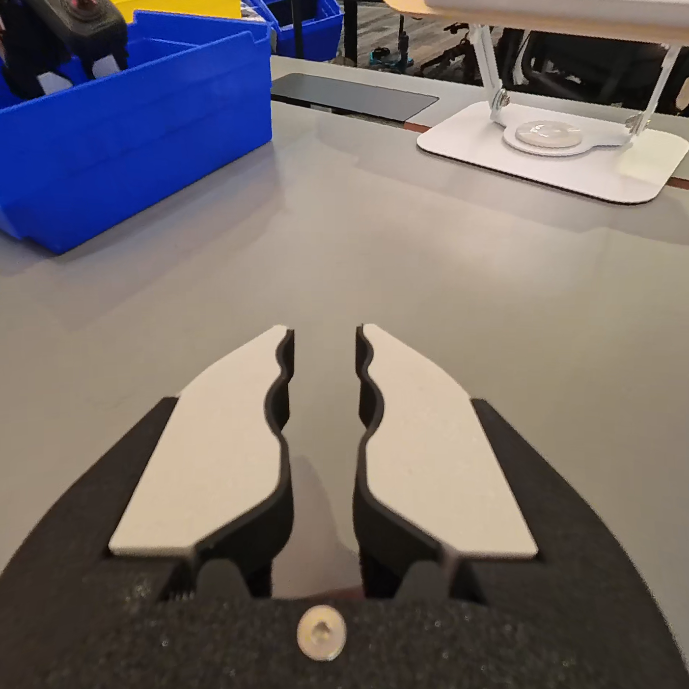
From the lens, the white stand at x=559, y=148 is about 401 millimetres away.
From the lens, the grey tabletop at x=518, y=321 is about 253 millimetres away.
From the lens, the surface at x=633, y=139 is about 416 millimetres away.
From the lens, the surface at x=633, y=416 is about 205 millimetres away.
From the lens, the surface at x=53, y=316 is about 262 millimetres away.
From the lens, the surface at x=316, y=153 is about 431 millimetres away.
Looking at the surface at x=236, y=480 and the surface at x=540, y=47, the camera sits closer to the surface at x=236, y=480.
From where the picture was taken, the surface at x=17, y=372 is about 228 millimetres away.
